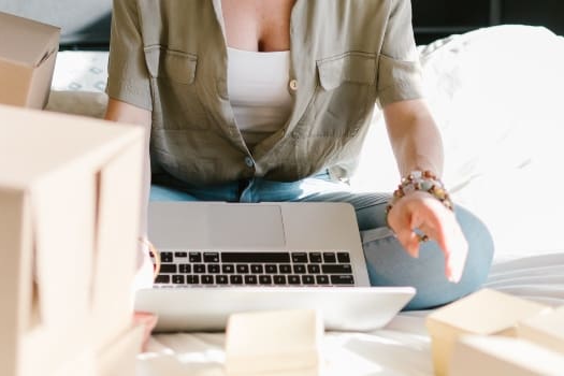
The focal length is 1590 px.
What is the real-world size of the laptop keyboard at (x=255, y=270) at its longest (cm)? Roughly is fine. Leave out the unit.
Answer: 27
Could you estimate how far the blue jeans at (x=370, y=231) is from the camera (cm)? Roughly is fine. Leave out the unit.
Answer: 228
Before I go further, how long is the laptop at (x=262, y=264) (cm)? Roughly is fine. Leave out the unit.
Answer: 35
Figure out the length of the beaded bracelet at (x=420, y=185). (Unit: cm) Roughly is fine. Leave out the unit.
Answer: 7
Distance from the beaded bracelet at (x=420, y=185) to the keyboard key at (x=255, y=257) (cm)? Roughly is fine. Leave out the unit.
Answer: 28
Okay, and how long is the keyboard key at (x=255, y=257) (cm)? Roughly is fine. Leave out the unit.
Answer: 9
